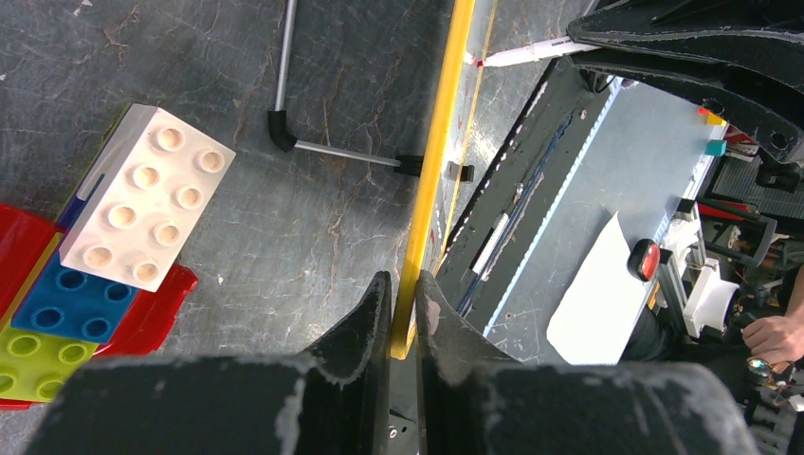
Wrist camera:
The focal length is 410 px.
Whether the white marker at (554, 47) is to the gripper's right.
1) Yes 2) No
1
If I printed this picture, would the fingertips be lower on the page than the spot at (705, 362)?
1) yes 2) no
2
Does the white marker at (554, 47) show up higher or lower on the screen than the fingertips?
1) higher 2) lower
1
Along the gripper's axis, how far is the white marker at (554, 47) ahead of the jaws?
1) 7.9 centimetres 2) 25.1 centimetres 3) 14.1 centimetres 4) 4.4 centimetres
3
